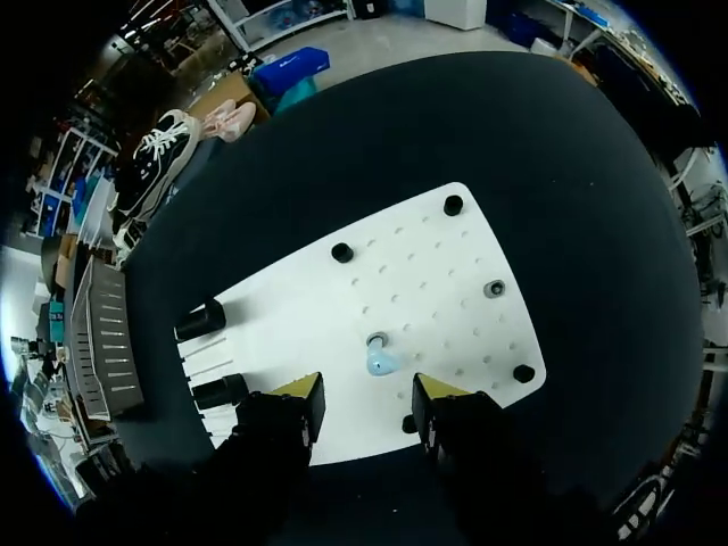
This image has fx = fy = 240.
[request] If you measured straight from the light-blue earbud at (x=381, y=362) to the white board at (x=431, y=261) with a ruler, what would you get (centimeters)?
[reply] 7.2
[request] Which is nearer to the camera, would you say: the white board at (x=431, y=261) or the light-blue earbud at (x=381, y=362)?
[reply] light-blue earbud
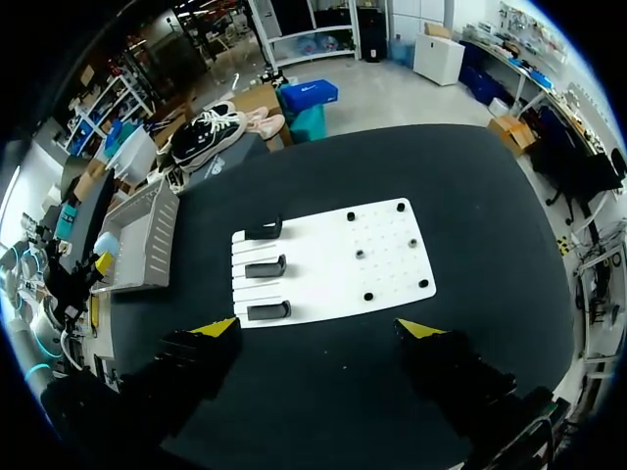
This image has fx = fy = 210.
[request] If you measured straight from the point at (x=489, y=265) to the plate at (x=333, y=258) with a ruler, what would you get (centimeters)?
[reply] 26.2
